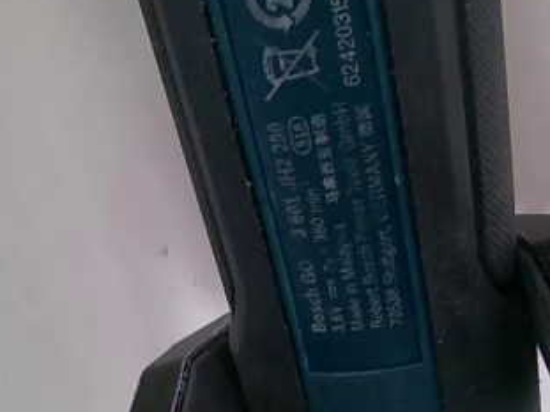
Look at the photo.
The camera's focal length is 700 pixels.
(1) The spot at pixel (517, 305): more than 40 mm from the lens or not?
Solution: yep
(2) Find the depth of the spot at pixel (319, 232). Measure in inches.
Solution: 2.8 in
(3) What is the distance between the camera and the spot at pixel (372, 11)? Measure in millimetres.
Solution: 64 mm
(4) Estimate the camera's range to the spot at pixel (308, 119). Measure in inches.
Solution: 2.6 in
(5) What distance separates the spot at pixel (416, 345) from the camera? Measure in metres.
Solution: 0.075 m
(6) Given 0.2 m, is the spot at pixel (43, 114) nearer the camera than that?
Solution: yep
